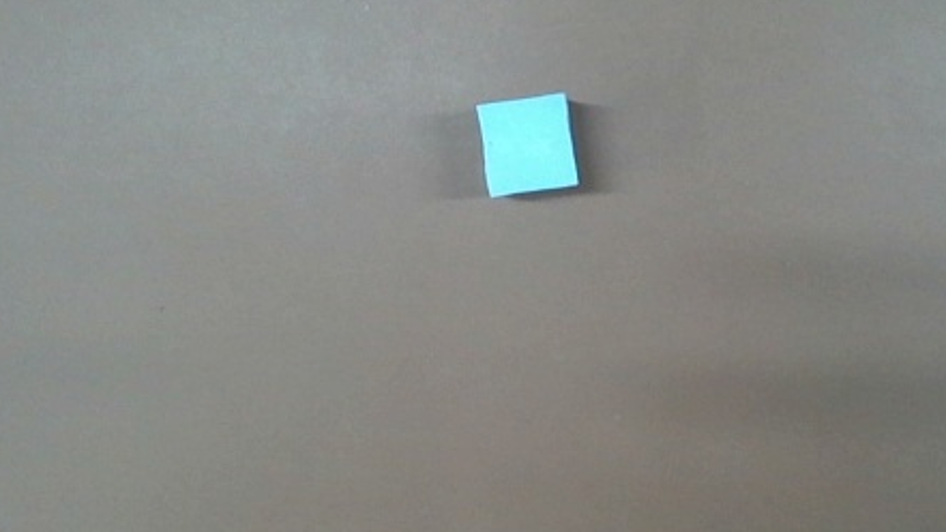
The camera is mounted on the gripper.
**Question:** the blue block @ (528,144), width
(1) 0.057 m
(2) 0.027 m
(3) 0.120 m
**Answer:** 1

